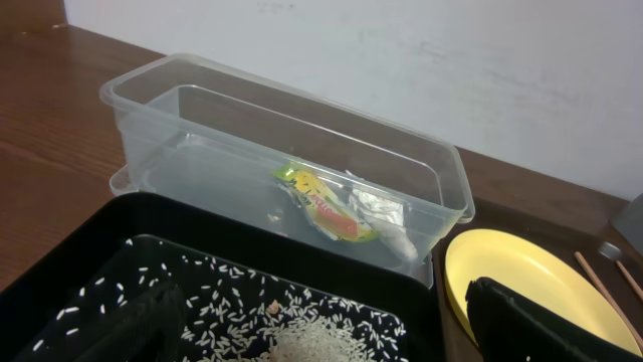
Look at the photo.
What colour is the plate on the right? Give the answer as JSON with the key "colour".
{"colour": "yellow"}
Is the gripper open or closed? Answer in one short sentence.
The gripper is open, with its two fingers far apart.
What is the depth value of point (407,341), in centimeters? Reply in plain English.
Point (407,341) has a depth from the camera of 26.5 cm.
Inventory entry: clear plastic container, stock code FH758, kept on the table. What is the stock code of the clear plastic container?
Stock code FH758
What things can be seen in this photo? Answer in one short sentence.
There is a clear plastic container with a packet in it, a black tray with white grains, a plate, thin sticks and dark gripper fingers.
Determine whether the rice located at (322,337) is positioned at a distance of less than 45 cm from the camera.
Yep.
How far away does point (283,203) sit from the point where this was shot, in centimeters? Reply in plain English.
The camera is separated from point (283,203) by 28.6 cm.
